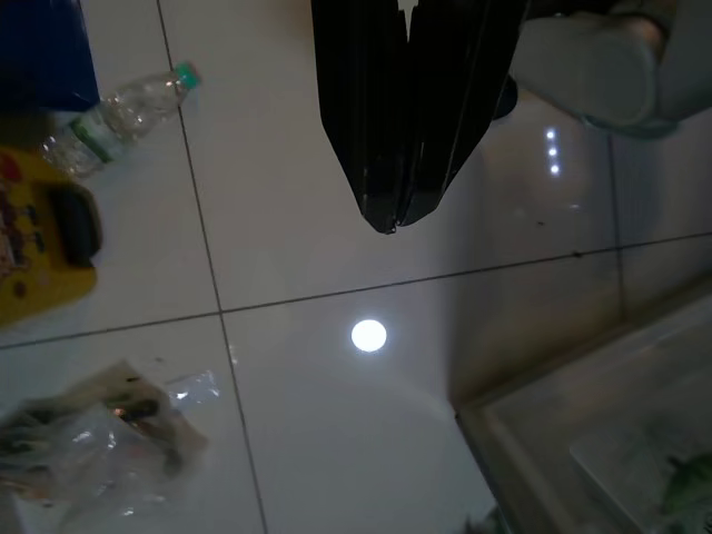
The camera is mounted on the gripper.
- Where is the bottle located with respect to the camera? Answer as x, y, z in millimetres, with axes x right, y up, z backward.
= (-305, 159, -515)
